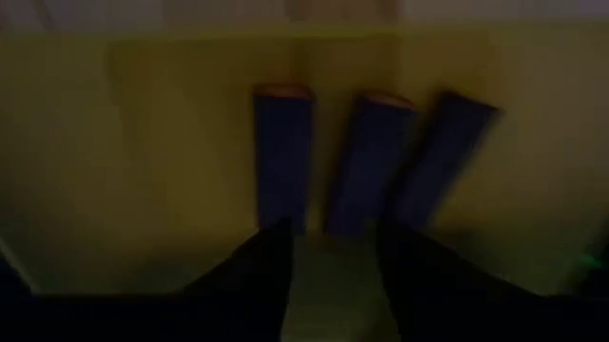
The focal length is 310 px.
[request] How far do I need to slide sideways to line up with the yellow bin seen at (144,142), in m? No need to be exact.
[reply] left: 0.09
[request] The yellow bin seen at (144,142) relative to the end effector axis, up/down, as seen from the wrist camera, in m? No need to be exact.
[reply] up: 0.02
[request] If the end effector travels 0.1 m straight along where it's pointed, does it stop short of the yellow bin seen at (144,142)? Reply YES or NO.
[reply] NO
